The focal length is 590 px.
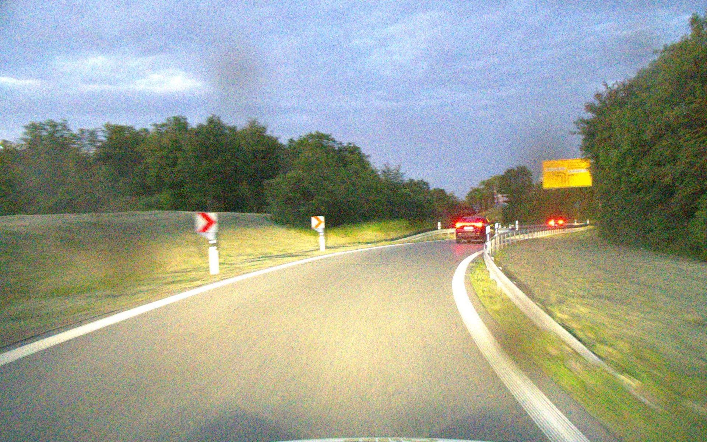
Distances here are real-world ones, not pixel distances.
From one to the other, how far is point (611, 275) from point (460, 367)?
37.0ft

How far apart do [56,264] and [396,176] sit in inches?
2104

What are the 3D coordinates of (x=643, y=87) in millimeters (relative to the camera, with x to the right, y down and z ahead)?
(17506, -7618, 36600)

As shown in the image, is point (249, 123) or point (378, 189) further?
point (378, 189)

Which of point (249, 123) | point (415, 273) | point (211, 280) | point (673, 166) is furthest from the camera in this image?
point (249, 123)

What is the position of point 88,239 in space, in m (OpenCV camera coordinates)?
(-7.33, 0.56, 16.09)

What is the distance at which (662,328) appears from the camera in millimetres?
8542

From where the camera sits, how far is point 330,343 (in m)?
7.52

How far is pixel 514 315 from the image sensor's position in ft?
32.0

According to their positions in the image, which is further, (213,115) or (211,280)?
(213,115)

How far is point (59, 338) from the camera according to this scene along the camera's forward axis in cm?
767

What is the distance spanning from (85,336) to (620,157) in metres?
36.1

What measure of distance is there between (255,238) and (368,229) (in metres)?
17.1

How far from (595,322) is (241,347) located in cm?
531

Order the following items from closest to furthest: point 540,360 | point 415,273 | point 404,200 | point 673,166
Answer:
1. point 540,360
2. point 415,273
3. point 673,166
4. point 404,200

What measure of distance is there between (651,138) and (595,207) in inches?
511

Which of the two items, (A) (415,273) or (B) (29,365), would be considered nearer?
(B) (29,365)

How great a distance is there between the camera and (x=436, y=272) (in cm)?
1827

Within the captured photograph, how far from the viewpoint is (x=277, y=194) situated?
36.6m

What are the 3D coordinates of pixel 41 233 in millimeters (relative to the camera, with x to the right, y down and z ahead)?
(-8006, 391, 14948)

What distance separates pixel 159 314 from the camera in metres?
9.53

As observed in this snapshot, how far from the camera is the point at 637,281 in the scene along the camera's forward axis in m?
15.2

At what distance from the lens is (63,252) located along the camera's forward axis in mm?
14309
